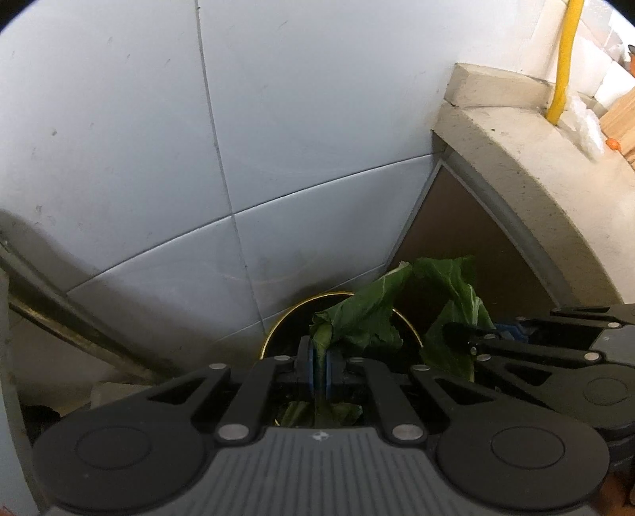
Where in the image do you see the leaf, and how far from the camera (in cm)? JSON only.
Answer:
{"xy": [357, 318], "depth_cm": 15.7}

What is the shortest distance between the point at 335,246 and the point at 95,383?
15.82 inches

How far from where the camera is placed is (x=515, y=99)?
23.1 centimetres

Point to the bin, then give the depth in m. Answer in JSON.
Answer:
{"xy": [278, 328], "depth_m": 0.384}

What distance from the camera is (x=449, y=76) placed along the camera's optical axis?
0.642ft

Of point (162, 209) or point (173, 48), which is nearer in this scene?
point (173, 48)

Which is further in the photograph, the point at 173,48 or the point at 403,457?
the point at 173,48

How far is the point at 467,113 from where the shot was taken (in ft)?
0.688

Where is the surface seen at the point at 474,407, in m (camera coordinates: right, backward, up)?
(0.040, -0.063, -0.034)

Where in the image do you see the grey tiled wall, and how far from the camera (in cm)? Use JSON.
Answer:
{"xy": [139, 139], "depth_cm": 13.2}

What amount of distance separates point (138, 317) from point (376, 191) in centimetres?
28.4

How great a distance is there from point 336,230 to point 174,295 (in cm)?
18.7

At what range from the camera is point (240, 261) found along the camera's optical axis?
285 mm

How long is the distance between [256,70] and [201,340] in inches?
13.75

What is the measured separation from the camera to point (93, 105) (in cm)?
9.8

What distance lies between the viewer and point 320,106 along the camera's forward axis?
0.179 m

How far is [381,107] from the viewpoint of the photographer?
203 millimetres

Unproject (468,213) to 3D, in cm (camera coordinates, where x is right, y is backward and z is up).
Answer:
(16.0, -28.5, 6.6)

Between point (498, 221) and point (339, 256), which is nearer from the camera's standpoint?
point (498, 221)

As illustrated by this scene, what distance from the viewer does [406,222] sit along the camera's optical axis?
392mm
